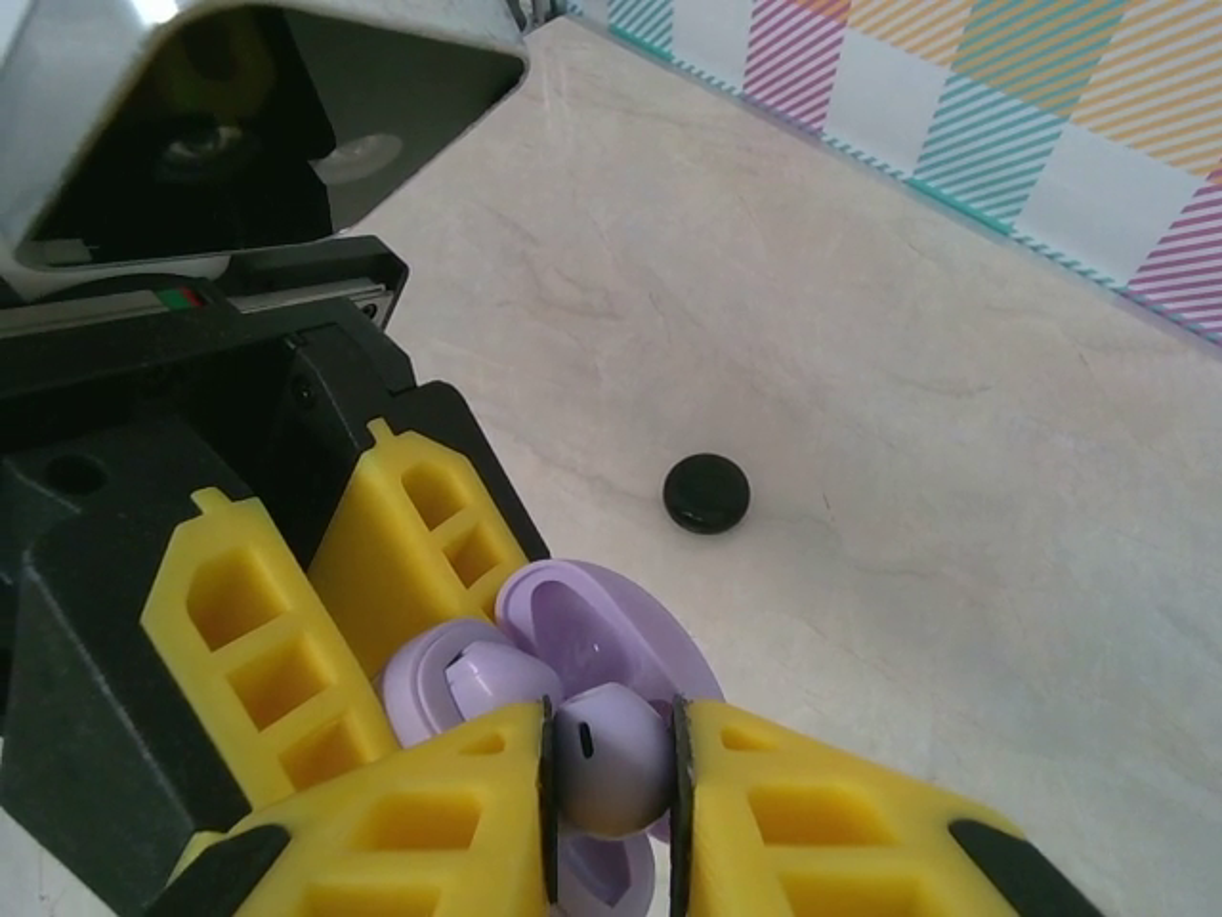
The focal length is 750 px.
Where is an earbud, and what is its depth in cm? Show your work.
Pixel: (613, 740)
Edges: (612, 684), (618, 837)
Size in pixels = √((618 - 612)² + (837 - 684)²) = 153 px
Actual size ≈ 1.6 cm
Distance from the camera = focal length · actual size / size in pixels = 750 · 1.6 / 153 = 7.8 cm
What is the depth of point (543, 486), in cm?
45.3
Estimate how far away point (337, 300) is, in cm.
12.2
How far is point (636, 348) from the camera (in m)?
0.506
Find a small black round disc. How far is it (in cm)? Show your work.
Pixel: (707, 491)
Edges: (663, 493), (749, 493)
Size in pixels = 749 - 663 = 86 px
Actual size ≈ 4.9 cm
Distance from the camera = focal length · actual size / size in pixels = 750 · 4.9 / 86 = 42.7 cm
